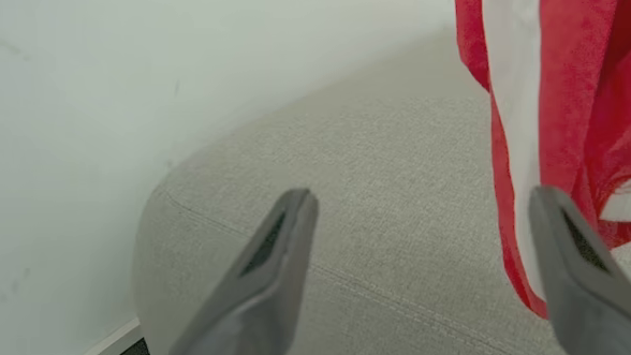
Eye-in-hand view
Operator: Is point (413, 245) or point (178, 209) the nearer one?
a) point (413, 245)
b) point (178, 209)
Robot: a
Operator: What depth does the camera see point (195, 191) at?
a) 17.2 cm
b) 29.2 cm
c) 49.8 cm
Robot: c
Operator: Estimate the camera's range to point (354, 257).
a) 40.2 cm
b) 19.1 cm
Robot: a
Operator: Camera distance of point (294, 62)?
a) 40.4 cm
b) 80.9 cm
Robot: b
